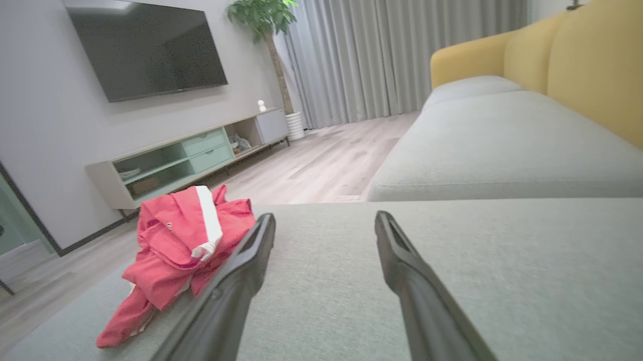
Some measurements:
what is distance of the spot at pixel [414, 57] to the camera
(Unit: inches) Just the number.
121.6
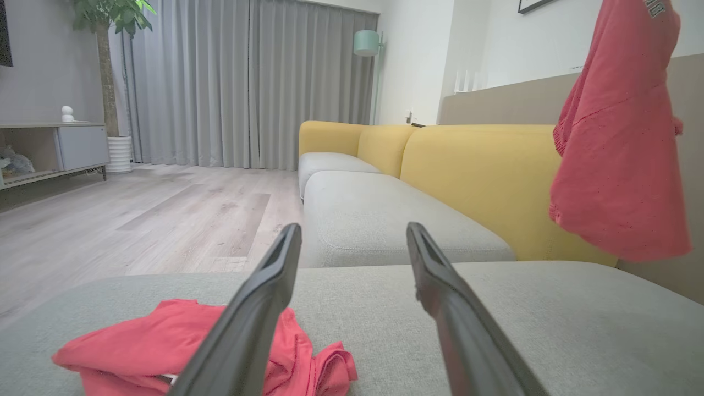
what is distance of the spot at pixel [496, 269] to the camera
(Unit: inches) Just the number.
19.4
